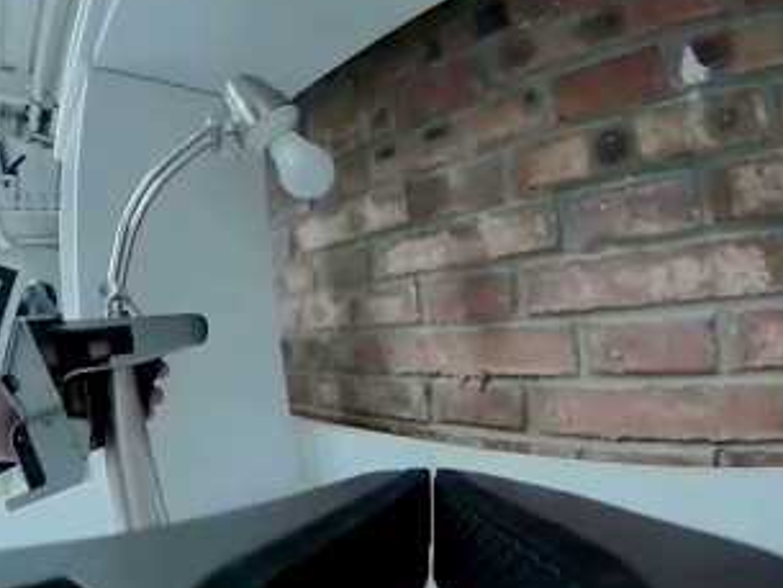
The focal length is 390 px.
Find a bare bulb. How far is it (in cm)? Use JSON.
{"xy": [301, 163], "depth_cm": 30.9}
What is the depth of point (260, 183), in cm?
46.3
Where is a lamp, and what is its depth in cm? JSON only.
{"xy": [263, 121], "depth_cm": 29.3}
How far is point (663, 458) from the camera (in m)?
0.295
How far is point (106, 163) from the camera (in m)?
0.311
